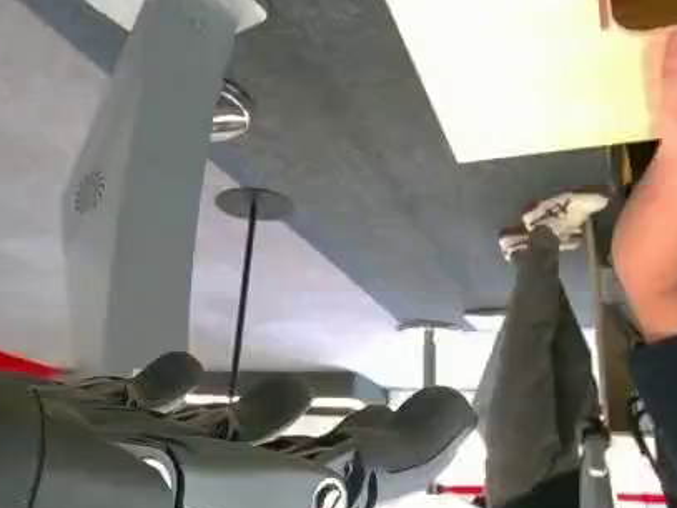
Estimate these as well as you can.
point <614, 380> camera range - 2254 millimetres
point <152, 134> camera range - 1320 millimetres
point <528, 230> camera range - 2593 millimetres
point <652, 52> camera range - 504 millimetres
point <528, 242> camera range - 2550 millimetres
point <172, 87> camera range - 1382 millimetres
